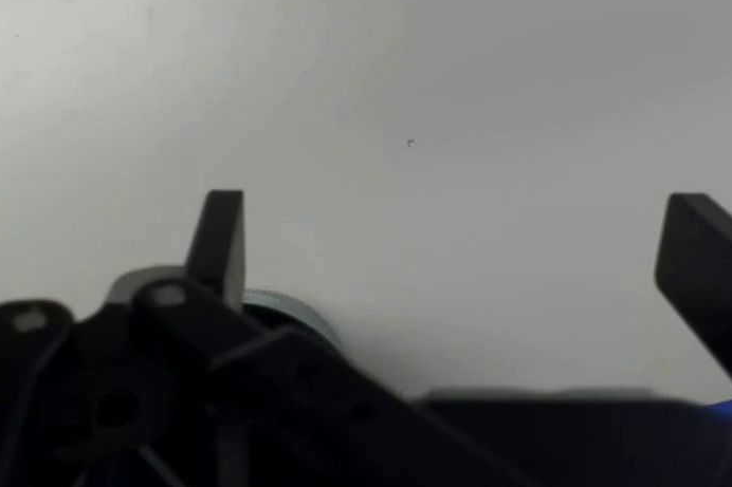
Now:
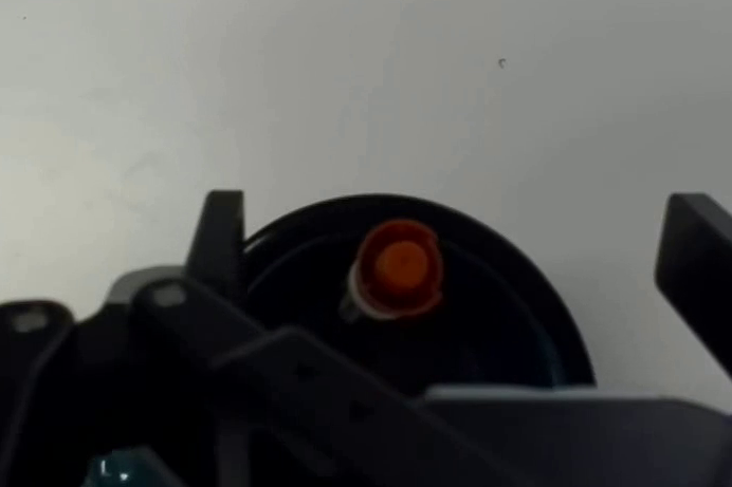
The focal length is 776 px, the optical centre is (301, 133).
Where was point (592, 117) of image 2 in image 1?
[475, 204]
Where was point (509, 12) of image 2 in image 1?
[428, 99]
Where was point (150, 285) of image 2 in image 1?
on the gripper
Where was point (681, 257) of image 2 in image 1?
on the gripper
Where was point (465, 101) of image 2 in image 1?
[374, 173]
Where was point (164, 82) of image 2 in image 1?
[128, 115]
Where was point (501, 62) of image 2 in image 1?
[412, 144]
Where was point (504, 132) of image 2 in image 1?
[400, 204]
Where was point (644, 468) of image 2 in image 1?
on the gripper
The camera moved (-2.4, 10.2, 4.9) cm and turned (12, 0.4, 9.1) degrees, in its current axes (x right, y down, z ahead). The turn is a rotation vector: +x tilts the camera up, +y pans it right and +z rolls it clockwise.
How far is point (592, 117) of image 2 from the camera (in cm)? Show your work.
In image 1: (475, 204)
Lens distortion: small
Corrected for the turn = (475, 204) rotated by (-12, -0.4, -9.1) degrees = (498, 343)
Parallax in y = 343 − 117 = 226 px
Pixels from centre = 343 − 133 = 210 px
Depth = (focal length × move down − pixels from centre × move ahead) / parallax = (776 × 10.2 − 210 × 4.9) / 226 = (7915.2 − 1029) / 226 = 6886.2 / 226 = 30.5 cm
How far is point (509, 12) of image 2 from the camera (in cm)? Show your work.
In image 1: (428, 99)
Lens distortion: small
Corrected for the turn = (428, 99) rotated by (-12, -0.4, -9.1) degrees = (430, 242)
Parallax in y = 242 − 12 = 230 px
Pixels from centre = 242 − 133 = 109 px
Depth = (focal length × move down − pixels from centre × move ahead) / parallax = (776 × 10.2 − 109 × 4.9) / 230 = (7915.2 − 534.1) / 230 = 7381.1 / 230 = 32.1 cm
